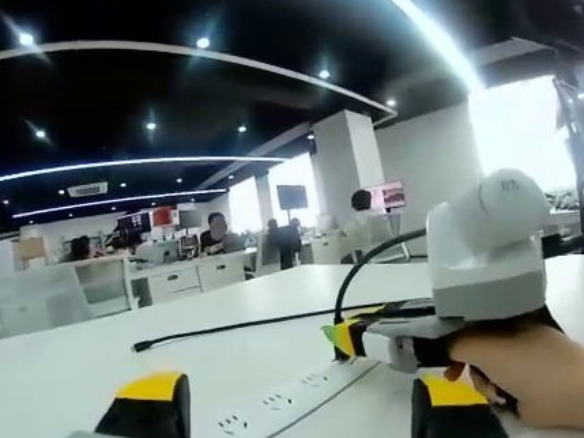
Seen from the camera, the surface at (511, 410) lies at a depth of 11 cm.
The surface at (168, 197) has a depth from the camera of 594 cm.
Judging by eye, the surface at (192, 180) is 616 cm from the camera.
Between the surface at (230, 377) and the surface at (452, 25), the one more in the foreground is the surface at (230, 377).
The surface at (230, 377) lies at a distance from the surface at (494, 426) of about 25 cm.
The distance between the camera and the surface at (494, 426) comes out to 6 cm.
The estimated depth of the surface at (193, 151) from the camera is 523 cm.
